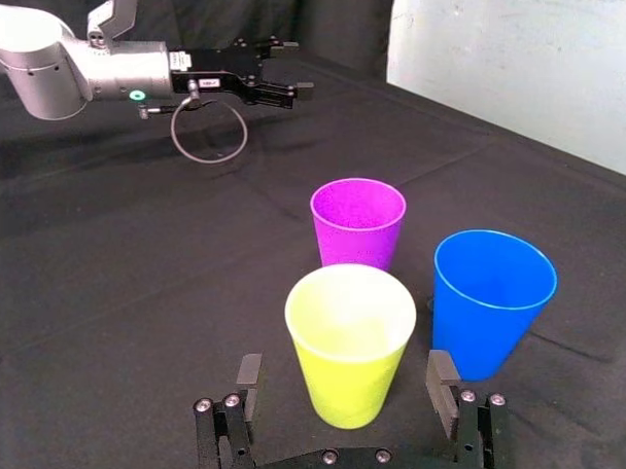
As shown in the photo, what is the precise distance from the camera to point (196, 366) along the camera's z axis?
27.0cm

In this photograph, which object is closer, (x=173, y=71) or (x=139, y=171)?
(x=173, y=71)

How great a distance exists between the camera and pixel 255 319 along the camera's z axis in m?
0.301

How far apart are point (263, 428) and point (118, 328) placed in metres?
0.137

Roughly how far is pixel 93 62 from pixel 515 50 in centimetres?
73.2

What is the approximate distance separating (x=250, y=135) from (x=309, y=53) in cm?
41.2

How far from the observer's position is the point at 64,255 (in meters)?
0.365

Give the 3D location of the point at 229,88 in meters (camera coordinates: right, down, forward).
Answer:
(-0.090, -0.157, 0.440)

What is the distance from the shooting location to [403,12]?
975 mm

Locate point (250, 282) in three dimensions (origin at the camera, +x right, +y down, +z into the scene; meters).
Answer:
(-0.051, 0.039, 0.332)

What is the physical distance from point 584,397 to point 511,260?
9.7 cm

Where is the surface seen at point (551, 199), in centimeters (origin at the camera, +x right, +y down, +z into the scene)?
(24.8, -3.7, 41.6)

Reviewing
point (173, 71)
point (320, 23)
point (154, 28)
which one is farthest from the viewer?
point (320, 23)

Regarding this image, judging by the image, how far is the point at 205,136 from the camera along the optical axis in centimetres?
55.3

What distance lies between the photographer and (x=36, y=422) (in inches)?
9.54

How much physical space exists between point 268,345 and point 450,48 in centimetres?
85.0

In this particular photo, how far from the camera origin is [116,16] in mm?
365

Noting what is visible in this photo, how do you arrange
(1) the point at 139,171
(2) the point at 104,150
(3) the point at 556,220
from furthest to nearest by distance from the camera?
(2) the point at 104,150
(1) the point at 139,171
(3) the point at 556,220

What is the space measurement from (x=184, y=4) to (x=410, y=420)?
82.2 centimetres

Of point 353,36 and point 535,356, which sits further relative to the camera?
point 353,36

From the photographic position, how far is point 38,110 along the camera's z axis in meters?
0.404

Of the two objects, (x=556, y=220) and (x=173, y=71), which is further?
(x=173, y=71)

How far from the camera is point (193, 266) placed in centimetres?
34.9
